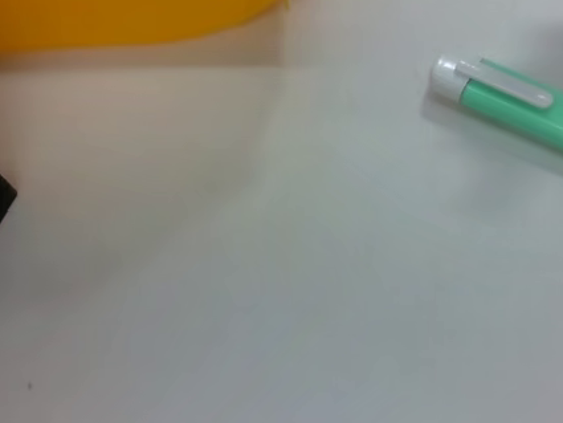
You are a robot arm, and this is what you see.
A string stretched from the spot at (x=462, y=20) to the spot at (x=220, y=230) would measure 110 mm.
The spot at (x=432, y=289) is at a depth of 244 mm.
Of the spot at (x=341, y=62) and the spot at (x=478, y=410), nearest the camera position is the spot at (x=478, y=410).
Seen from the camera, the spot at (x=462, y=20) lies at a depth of 280 mm.
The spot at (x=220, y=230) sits 258 mm from the camera.
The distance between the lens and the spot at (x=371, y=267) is 249 mm.
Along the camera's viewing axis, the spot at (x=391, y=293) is 245 mm out.
